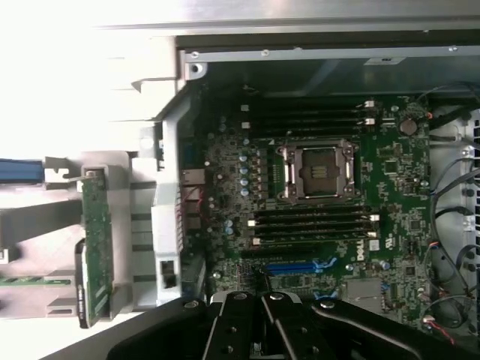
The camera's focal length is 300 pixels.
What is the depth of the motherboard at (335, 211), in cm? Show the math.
Actual span: about 29.9 cm
Edges: (188, 212), (428, 211)
Span in pixels = sqrt((428 - 188)^2 + (212 - 211)^2) = 240 px
Depth = focal length * actual span / span in pixels = 300 * 29.9 / 240 = 37.4 cm
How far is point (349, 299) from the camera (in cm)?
36.3
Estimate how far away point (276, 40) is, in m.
0.208
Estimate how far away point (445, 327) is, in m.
0.367
